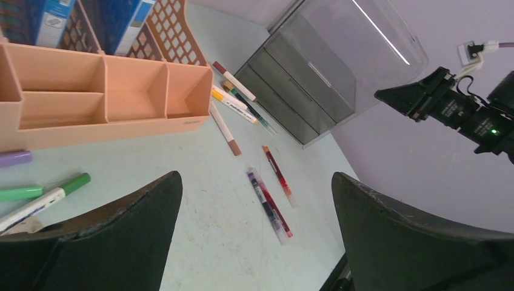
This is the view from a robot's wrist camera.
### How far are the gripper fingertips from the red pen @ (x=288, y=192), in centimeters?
about 39.4 cm

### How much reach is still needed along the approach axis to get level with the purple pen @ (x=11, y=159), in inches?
about 2.8 in

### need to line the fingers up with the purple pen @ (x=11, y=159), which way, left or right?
left

